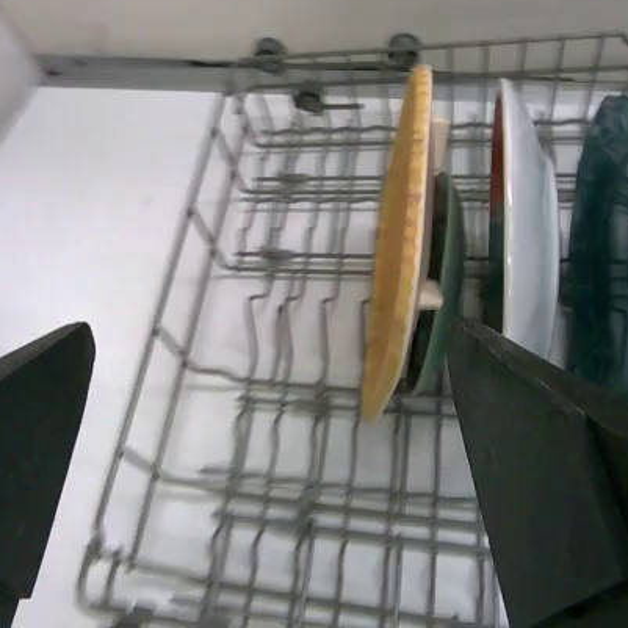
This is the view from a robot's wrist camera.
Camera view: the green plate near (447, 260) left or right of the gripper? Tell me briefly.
Right, that's it.
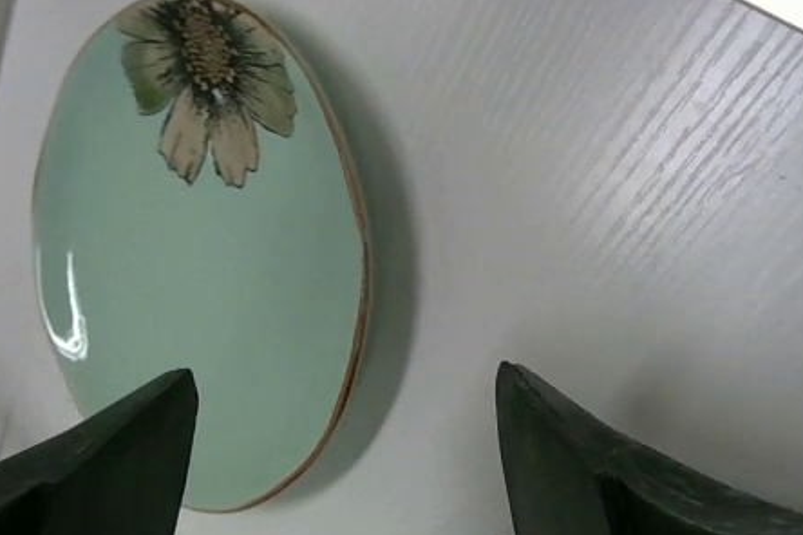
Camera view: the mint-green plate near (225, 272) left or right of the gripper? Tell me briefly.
Left, that's it.
